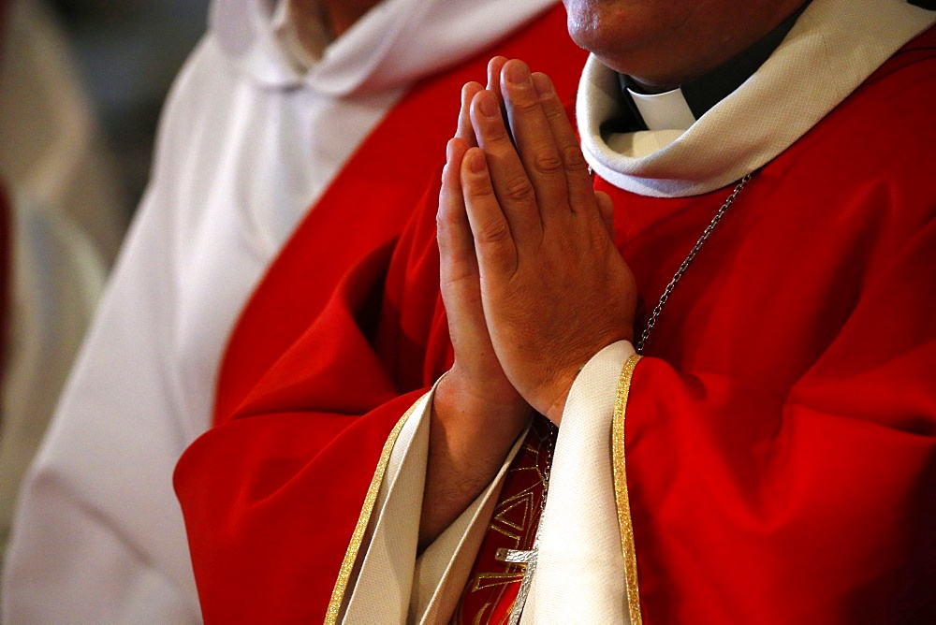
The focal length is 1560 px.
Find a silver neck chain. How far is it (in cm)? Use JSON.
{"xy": [688, 263], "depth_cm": 82.2}
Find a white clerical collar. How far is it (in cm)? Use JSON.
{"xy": [664, 109], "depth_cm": 85.7}
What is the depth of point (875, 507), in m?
0.710
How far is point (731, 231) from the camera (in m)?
0.814
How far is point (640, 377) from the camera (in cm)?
77.0
